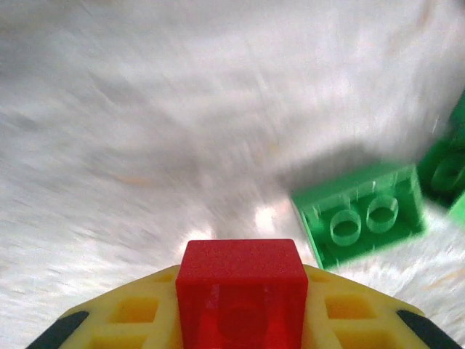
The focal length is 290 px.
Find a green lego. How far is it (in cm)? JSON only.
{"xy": [367, 210], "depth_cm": 12.0}
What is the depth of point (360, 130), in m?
0.13
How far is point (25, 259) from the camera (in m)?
0.14
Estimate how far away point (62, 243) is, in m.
0.14
